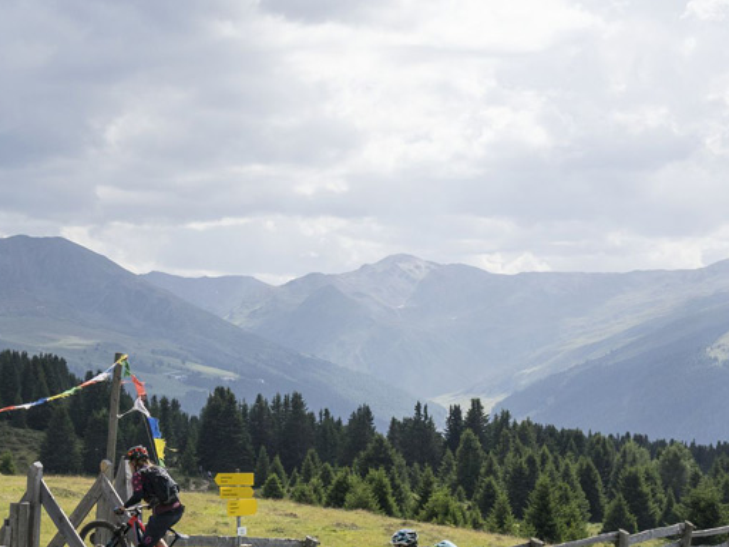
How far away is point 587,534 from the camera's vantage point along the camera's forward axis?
70649 mm

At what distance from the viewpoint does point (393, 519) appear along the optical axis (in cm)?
5320

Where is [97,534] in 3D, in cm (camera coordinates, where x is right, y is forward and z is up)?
(-514, 1738, -506)

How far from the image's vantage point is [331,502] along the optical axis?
7323 centimetres

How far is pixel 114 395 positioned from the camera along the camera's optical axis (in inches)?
722

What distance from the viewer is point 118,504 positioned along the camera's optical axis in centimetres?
1733

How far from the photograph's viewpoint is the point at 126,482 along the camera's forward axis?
18.7 meters

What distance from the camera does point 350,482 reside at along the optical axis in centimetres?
7078

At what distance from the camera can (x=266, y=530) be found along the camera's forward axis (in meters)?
41.1

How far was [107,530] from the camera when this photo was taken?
1726 cm
